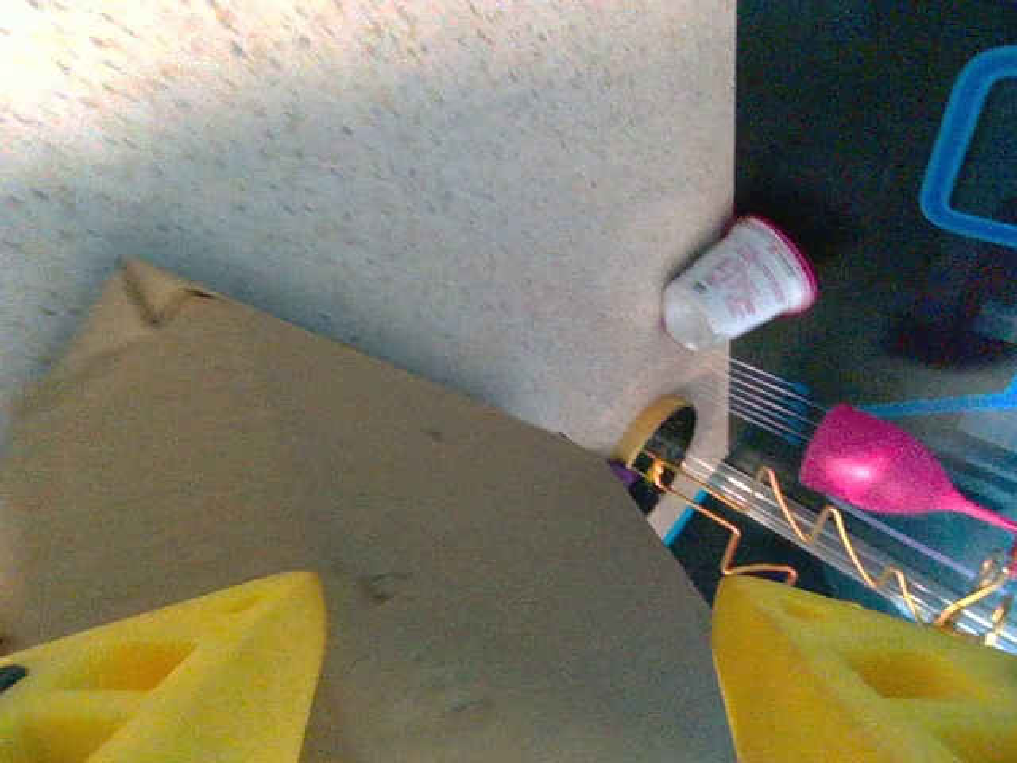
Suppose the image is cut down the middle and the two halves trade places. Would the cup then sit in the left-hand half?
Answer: Yes
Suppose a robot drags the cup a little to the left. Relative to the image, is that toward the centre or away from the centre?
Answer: Toward the centre
